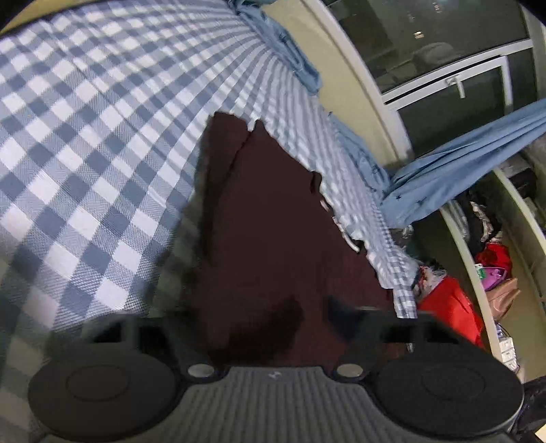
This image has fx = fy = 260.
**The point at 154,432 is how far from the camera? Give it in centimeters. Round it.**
4

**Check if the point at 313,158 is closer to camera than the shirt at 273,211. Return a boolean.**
False

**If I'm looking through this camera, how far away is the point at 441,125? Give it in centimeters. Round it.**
121

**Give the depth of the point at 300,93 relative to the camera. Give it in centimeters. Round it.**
76

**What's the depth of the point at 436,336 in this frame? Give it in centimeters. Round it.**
8

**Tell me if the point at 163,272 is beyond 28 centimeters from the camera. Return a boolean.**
False

